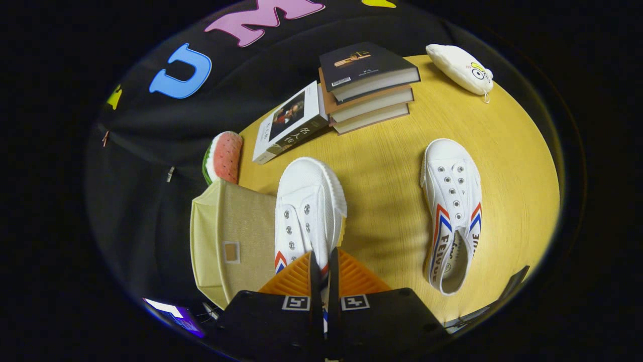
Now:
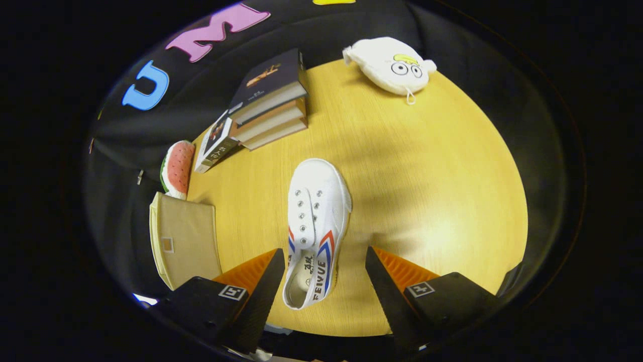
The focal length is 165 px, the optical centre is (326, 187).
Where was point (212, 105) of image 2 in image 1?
[262, 97]
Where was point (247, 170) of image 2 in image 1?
[341, 155]
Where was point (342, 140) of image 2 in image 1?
[450, 127]
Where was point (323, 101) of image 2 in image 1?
[414, 92]
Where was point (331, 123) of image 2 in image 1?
[432, 112]
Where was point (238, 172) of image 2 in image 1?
[326, 158]
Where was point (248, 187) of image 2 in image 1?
[346, 173]
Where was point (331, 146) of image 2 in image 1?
[443, 133]
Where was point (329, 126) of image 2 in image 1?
[432, 114]
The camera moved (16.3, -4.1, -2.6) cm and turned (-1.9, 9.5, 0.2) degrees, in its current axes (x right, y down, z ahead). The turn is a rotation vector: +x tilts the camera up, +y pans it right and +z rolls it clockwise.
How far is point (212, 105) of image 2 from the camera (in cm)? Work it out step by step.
Match in image 1: (262, 97)
Lens distortion: too large to triangulate
Depth by eye ≈ 53.9 cm
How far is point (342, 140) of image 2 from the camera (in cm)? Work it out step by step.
Match in image 1: (450, 127)
Lens distortion: too large to triangulate
Depth by eye ≈ 28.2 cm
